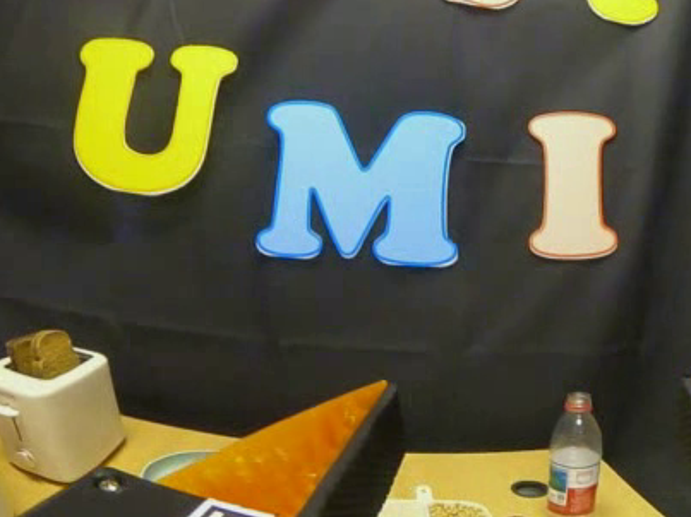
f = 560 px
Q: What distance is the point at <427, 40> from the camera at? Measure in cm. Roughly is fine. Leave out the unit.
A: 95
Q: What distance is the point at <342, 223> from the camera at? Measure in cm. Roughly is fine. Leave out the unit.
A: 97
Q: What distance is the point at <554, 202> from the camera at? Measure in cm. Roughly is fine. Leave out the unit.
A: 93
